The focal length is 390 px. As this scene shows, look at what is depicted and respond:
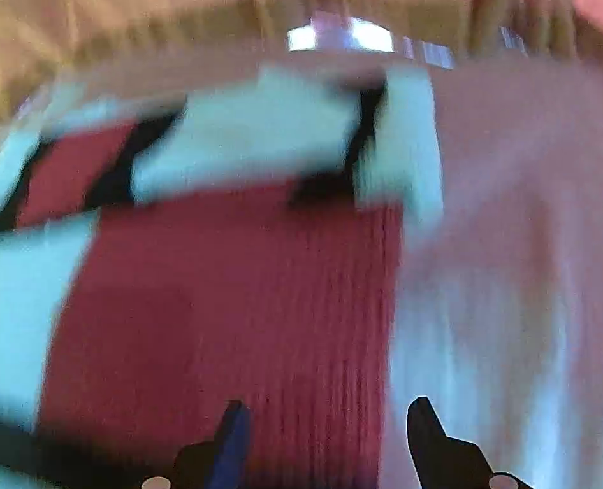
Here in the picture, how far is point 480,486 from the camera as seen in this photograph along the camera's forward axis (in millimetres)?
67

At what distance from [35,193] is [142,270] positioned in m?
0.177

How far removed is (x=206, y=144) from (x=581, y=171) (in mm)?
298

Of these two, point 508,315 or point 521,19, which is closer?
point 508,315

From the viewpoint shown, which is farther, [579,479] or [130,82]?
[130,82]

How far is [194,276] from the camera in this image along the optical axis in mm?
217

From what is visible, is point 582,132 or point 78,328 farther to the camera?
point 582,132

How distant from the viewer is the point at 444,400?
0.561 feet

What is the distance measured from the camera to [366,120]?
0.901 feet

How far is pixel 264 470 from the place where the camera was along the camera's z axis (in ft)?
0.501

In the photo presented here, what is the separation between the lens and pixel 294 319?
193 millimetres

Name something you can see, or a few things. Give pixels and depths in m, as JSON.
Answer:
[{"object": "red panel", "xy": [225, 299], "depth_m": 0.205}]

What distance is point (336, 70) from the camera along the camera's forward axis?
1.243ft

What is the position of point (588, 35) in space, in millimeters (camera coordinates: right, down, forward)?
(366, -301, 364)

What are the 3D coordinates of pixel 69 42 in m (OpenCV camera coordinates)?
(-0.323, -0.299, 0.430)

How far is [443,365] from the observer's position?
0.181m

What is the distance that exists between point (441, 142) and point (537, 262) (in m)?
0.124

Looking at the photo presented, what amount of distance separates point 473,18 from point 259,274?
1.248ft
